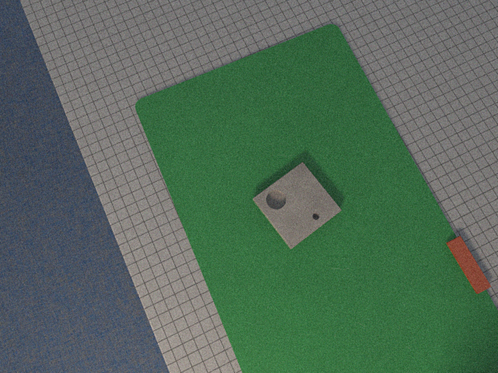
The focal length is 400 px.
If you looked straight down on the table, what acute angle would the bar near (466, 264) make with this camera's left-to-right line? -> 64 deg
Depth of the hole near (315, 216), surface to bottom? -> 7 mm
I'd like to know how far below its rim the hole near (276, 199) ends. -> 8 mm
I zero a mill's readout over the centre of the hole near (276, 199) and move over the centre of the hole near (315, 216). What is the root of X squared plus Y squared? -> 59 mm
